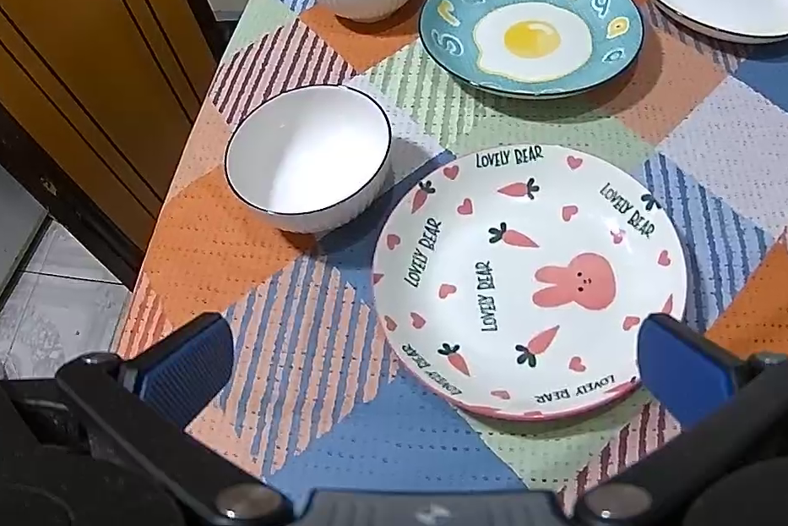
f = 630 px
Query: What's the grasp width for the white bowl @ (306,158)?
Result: Approx. 11.8 cm
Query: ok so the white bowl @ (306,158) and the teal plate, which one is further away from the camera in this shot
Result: The teal plate
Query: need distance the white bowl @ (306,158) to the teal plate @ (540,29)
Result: Approx. 24.8 cm
